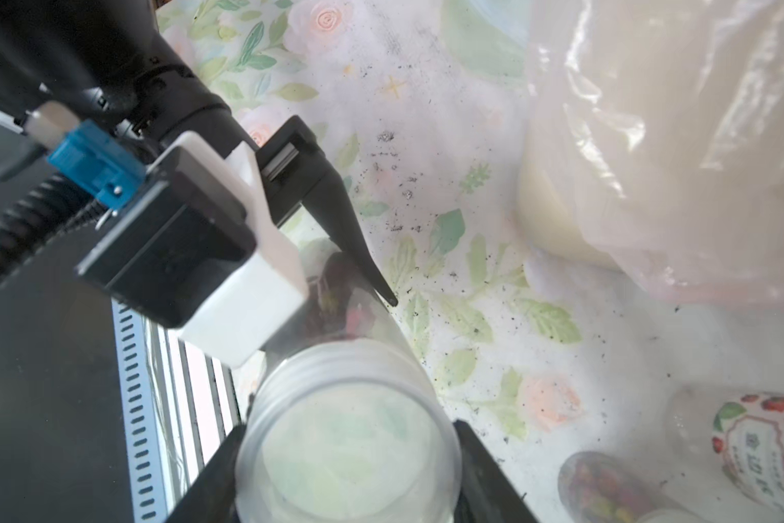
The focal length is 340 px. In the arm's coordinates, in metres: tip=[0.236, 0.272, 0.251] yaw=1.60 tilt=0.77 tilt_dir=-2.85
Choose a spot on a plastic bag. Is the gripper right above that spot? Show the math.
Plastic bag: pixel (687, 57)
Spot straight below the gripper: (348, 439)
Gap right in the picture ≈ 0.091 m
Gap up in the picture ≈ 0.089 m
Picture right, in the arm's axes = (cos(yaw), sin(yaw)) = (cos(1.60), sin(1.60)) = (-0.029, 1.000)
Picture up, in the arm's axes = (-sin(yaw), cos(yaw)) = (-1.000, -0.029)
Move = gap right × picture right + gap up × picture up = 0.091 × (-0.029, 1.000) + 0.089 × (-1.000, -0.029) = (-0.092, 0.088) m
Target = tip + move = (0.236, 0.272) + (-0.092, 0.088) = (0.144, 0.360) m
Distance to move = √((-0.092)² + 0.088²) = 0.127 m
Lined up (within 0.02 m)? 0.127 ≥ 0.02, so no
